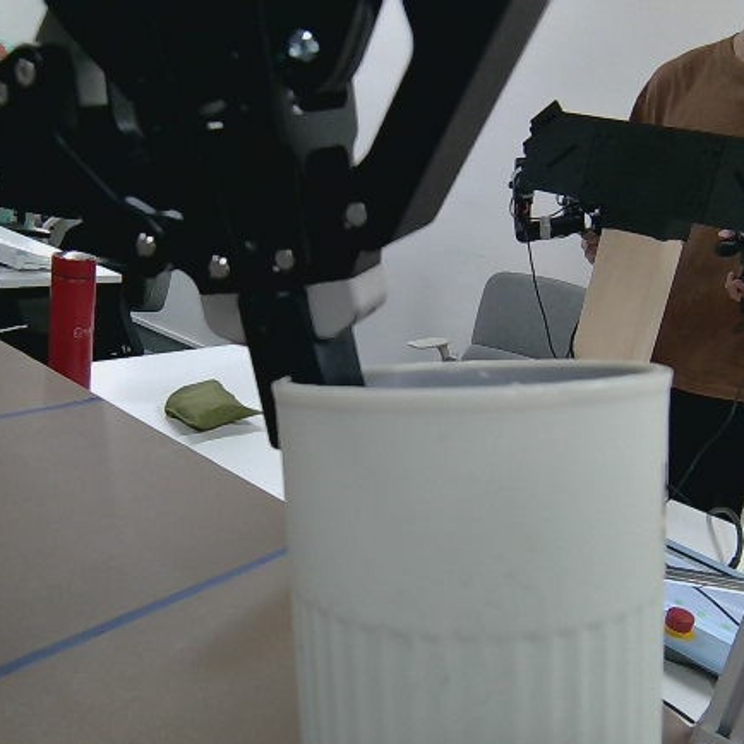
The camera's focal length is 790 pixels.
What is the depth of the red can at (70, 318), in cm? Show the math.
Physical size ≈ 6.7 cm
Endpoints: (48, 318), (94, 320)
Size in pixels = √((94 − 48)² + (320 − 318)²) = 46 px
Distance from the camera = focal length × physical size ÷ size in pixels = 790 × 6.7 ÷ 46 = 115.1 cm
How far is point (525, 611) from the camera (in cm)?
14.6
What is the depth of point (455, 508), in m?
0.144
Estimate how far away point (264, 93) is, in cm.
15.7
